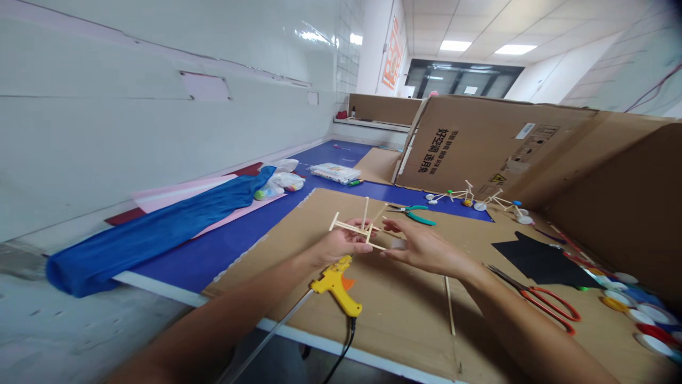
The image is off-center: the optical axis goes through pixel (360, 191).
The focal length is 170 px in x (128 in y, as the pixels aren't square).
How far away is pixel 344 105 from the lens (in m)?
1.460

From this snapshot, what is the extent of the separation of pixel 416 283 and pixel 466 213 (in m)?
0.420

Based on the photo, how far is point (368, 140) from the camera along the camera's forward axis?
1390 millimetres

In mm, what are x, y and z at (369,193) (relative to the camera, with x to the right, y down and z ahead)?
(41, 10, 730)

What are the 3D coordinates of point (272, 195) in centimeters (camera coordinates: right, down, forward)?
(-30.6, 1.8, 58.3)

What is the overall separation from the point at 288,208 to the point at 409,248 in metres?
0.416

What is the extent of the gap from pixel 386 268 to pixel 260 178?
55.5 cm

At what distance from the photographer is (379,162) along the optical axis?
100.9 centimetres

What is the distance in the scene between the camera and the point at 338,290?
0.313 m

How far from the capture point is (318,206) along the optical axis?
0.550m

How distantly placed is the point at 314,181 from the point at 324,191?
6.30 inches

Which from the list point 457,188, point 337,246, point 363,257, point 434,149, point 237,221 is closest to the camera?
point 337,246

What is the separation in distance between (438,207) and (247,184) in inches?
29.59

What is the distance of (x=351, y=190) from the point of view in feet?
2.429

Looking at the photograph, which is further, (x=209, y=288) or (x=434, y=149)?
(x=434, y=149)

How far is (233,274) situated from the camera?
336mm

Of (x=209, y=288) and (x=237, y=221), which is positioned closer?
(x=209, y=288)

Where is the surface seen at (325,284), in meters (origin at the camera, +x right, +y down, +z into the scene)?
(-0.068, 0.238, 0.322)

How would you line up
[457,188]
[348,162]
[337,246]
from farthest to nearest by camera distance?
[348,162]
[457,188]
[337,246]

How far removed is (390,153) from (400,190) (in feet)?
1.889

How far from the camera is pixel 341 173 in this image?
76.4cm

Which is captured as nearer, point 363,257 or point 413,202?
point 363,257

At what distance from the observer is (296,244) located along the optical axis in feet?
1.378
